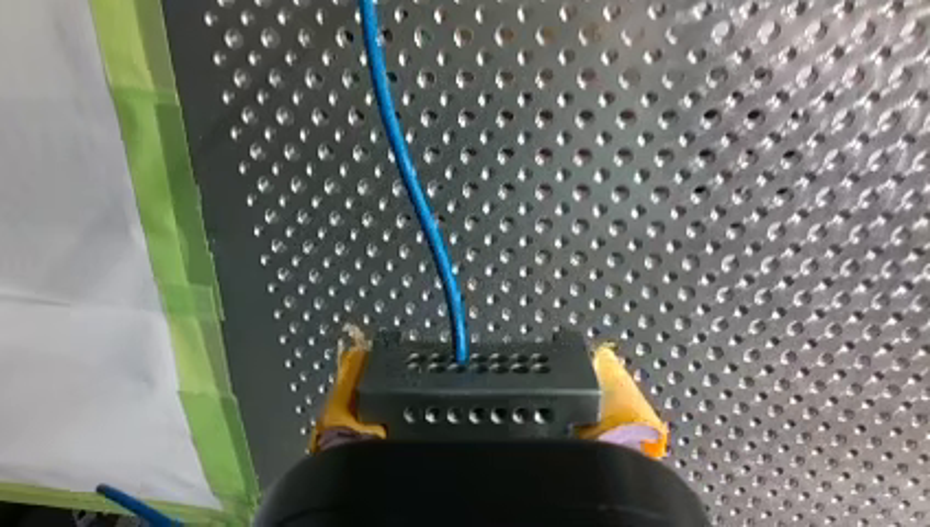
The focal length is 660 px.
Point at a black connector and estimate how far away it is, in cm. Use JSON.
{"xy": [483, 413], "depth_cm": 11.0}
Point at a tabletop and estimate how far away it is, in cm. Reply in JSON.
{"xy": [711, 220], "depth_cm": 34.8}
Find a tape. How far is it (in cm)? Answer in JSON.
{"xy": [165, 220], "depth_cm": 40.5}
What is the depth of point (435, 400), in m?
0.109
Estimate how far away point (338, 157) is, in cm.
36.4
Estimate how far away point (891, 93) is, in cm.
30.4
